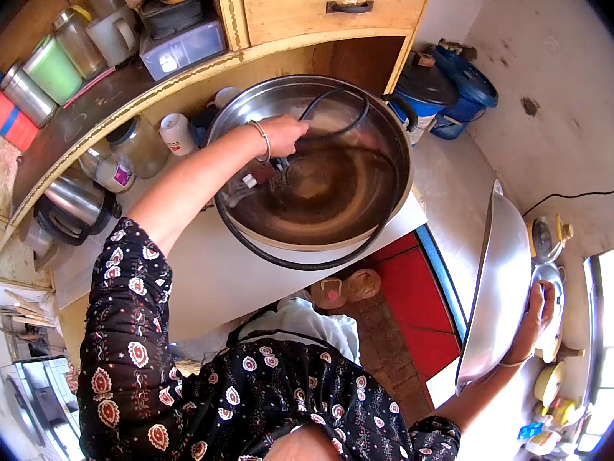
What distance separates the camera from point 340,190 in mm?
450

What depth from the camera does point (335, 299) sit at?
101.5cm

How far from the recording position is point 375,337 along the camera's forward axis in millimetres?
1333

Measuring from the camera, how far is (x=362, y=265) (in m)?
1.277

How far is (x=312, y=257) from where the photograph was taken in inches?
11.12

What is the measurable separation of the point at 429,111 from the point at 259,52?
22.13 inches

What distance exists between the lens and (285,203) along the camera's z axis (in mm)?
442

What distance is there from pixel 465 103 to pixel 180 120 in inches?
33.54

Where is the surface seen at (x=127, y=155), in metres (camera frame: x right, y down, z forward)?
(-0.426, -0.179, 0.425)

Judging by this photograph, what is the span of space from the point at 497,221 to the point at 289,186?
35.8 centimetres

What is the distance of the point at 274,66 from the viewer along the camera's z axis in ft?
1.634

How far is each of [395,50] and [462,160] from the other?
0.697 meters

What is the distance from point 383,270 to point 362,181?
931mm

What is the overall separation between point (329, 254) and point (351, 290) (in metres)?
0.891

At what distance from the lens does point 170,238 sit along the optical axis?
23.4cm

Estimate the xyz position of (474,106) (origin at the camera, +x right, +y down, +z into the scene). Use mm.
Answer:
(590, -432, 591)

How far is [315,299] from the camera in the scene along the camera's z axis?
3.612ft

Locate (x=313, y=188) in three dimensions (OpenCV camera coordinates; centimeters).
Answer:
(1.2, -8.1, 45.1)
